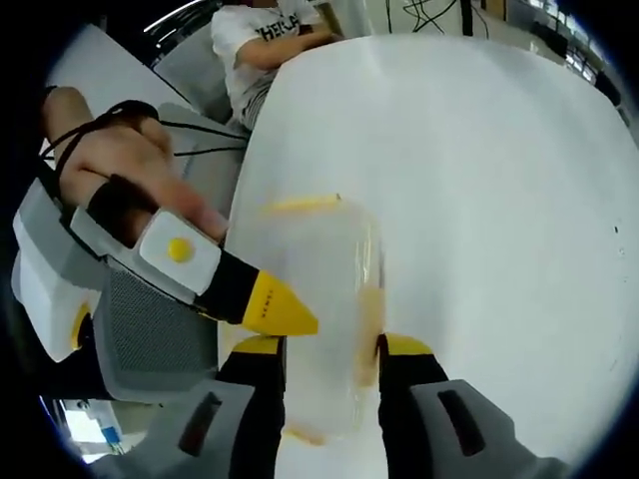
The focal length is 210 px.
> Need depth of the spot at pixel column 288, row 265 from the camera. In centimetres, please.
It's 22.7 cm away.
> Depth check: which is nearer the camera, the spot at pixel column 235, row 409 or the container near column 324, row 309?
The spot at pixel column 235, row 409, I think.
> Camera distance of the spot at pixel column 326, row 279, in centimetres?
I'd say 20.8 cm.
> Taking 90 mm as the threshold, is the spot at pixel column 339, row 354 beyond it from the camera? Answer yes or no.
Yes
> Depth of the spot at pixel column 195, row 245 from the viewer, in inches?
Depth: 2.6 in.
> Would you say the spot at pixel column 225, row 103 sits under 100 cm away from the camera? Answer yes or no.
Yes
